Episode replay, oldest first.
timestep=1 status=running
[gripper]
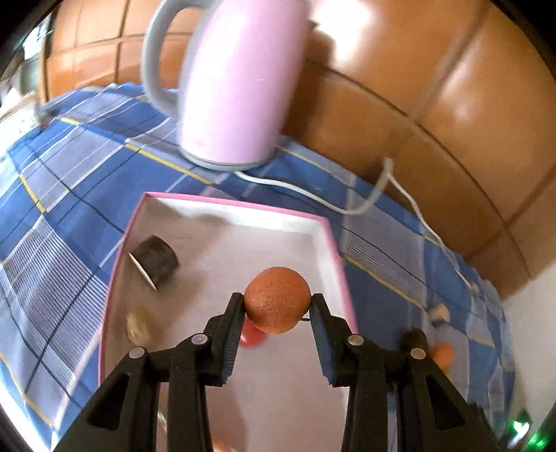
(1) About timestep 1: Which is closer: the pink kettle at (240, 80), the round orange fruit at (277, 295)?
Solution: The round orange fruit
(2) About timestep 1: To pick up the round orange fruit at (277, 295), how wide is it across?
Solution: 3.3cm
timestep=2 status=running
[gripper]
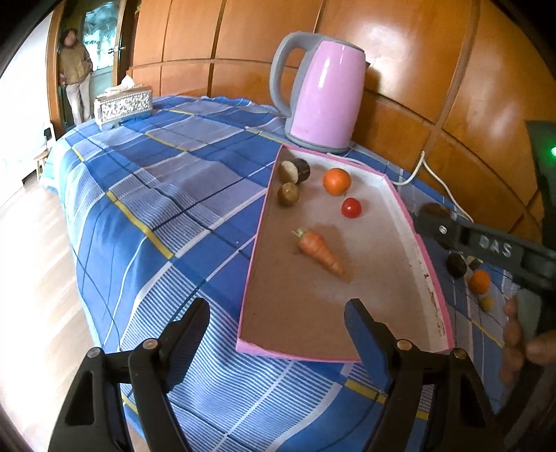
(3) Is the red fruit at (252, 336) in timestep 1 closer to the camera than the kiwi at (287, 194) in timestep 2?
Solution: Yes
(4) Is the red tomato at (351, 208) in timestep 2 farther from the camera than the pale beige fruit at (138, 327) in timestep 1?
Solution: Yes
